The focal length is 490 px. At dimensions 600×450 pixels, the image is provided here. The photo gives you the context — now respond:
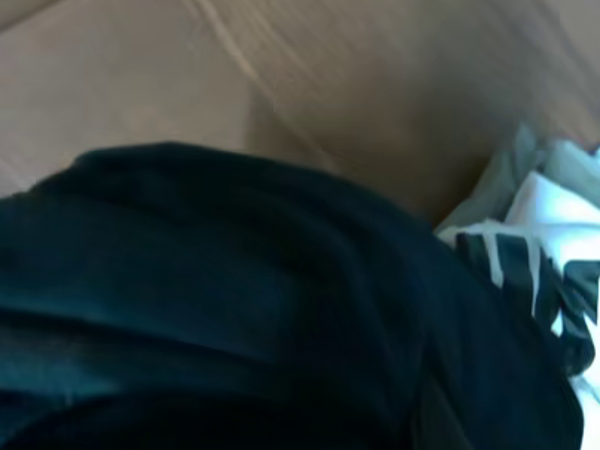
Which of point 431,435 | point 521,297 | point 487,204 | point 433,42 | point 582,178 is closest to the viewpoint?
point 431,435

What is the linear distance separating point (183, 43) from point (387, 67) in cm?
16.6

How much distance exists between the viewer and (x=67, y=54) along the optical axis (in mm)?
390

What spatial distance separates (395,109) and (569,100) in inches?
6.79

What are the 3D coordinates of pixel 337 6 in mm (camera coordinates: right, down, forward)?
(33, -187, 415)

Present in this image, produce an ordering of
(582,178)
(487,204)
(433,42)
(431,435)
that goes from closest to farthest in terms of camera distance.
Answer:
(431,435) → (487,204) → (582,178) → (433,42)

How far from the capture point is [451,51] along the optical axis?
1.370ft

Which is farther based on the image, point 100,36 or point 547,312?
point 100,36

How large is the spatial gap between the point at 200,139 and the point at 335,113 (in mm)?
109

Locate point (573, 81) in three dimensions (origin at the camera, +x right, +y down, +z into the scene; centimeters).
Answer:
(25.9, -13.7, 42.4)

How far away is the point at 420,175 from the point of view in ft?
1.305

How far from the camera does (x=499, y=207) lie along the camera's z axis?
33.2 cm

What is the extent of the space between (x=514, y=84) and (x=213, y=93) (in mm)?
264

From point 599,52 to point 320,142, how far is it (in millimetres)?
293

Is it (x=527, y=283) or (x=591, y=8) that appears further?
(x=591, y=8)

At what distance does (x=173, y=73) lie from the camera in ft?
1.292

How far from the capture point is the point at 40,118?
0.381 m

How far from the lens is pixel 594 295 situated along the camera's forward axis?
279 millimetres

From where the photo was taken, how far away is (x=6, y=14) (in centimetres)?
39.1

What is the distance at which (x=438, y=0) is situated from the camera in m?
0.424

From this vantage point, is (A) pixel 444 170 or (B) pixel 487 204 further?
(A) pixel 444 170

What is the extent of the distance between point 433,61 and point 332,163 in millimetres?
133

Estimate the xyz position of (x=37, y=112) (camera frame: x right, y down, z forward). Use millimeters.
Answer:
(-187, -82, 382)
